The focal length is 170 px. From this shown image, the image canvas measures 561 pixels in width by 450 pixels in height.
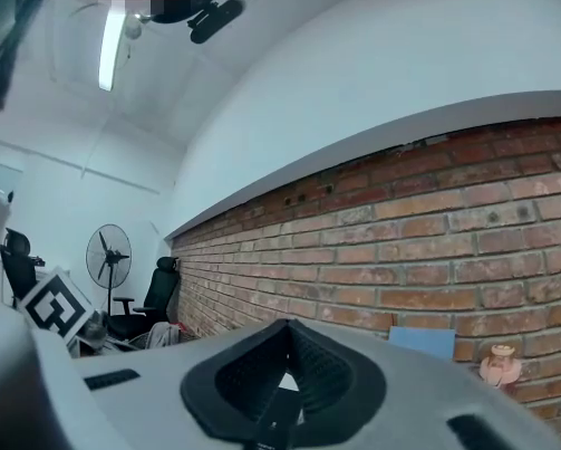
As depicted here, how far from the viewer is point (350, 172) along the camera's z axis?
52.2cm

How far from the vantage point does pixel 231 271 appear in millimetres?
875

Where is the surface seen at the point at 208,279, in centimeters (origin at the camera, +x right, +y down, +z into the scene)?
(-50.0, 36.8, 107.3)

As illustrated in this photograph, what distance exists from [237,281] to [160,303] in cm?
122.5

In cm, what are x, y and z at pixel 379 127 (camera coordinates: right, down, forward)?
(23.8, -24.2, 34.8)

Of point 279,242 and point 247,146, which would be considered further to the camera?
point 247,146

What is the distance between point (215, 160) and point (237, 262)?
0.77 metres

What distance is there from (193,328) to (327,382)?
143.2 cm

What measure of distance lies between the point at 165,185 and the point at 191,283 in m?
1.93

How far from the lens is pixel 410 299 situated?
306 millimetres

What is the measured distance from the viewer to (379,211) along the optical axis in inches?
16.66

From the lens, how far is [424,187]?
0.35 metres

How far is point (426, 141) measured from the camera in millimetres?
359

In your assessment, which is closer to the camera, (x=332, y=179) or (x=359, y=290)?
(x=359, y=290)

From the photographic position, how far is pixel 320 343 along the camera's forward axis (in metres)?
0.07

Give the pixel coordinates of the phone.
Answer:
(268, 434)

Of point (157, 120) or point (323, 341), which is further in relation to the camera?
point (157, 120)

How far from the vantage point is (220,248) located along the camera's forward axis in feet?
3.41
